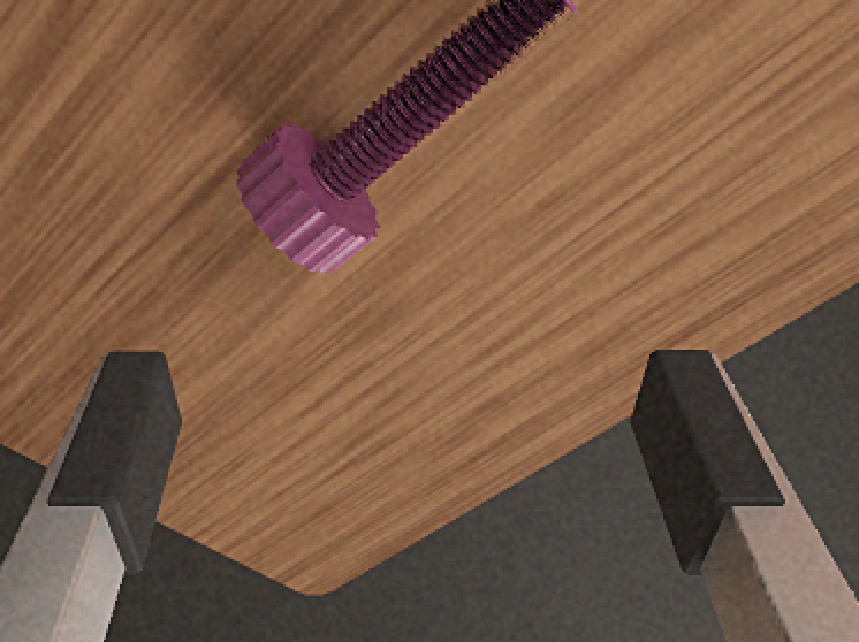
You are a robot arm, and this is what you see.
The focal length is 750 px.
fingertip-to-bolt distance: 118 millimeters
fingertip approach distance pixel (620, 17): 151 millimeters
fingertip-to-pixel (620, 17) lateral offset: right: 73 millimeters
